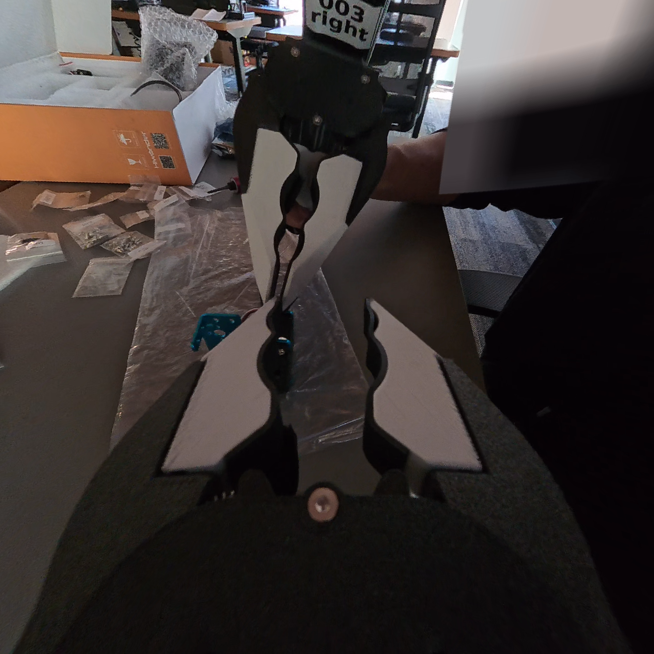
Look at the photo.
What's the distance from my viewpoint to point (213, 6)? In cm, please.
195.9

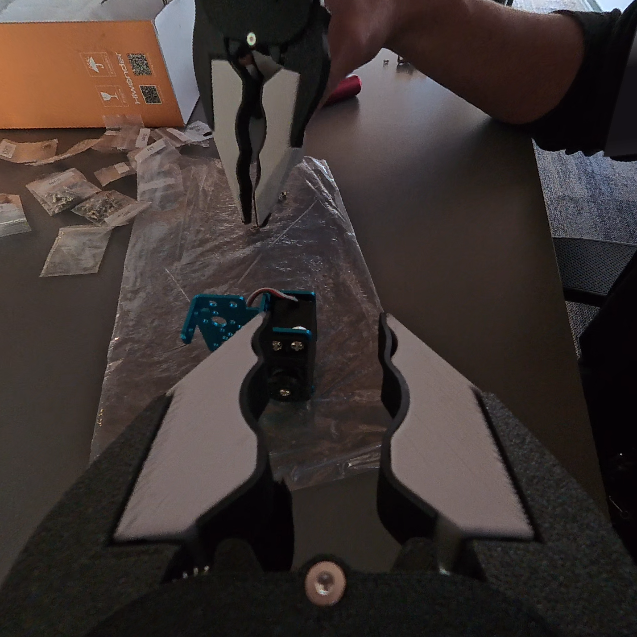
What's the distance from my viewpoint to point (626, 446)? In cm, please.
21.1

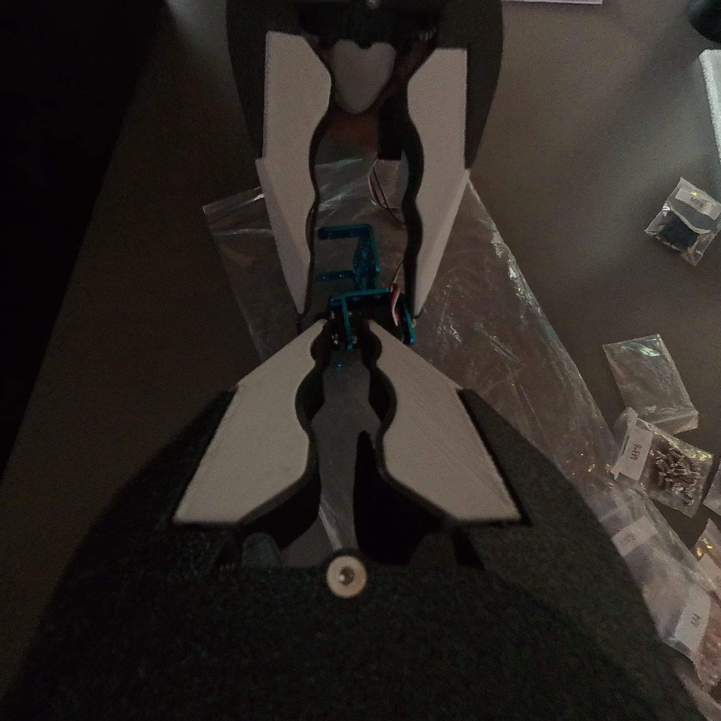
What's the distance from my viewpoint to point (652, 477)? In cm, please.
20.1

